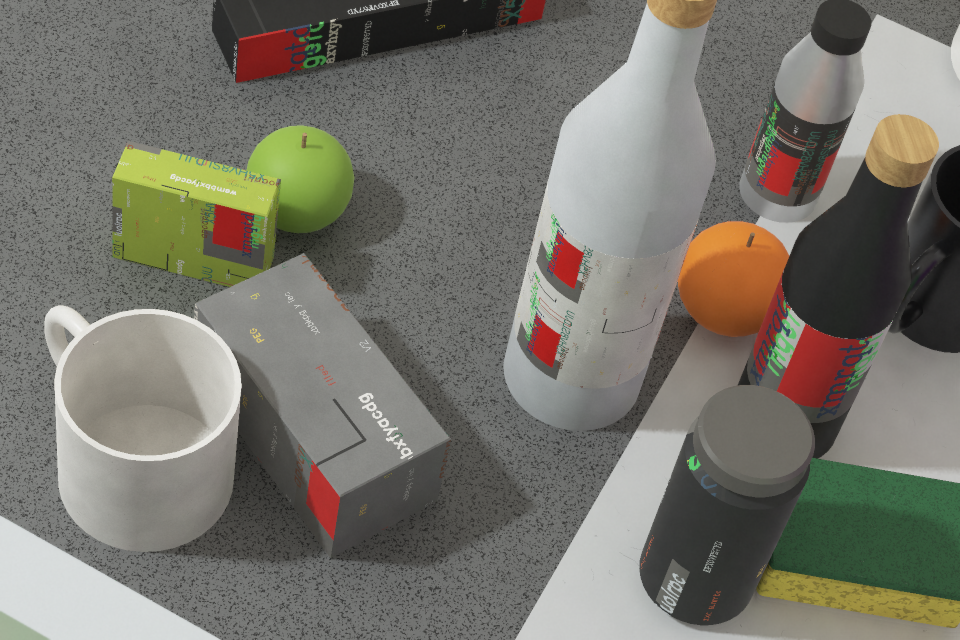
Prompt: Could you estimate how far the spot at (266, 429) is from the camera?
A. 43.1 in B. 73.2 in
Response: A

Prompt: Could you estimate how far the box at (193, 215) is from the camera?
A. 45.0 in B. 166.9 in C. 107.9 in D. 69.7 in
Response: A

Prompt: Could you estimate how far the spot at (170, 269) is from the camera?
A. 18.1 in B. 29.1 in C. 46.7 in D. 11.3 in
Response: C

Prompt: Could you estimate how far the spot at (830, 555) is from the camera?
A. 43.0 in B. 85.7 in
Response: A

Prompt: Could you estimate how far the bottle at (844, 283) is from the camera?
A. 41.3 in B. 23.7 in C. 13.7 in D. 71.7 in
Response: A

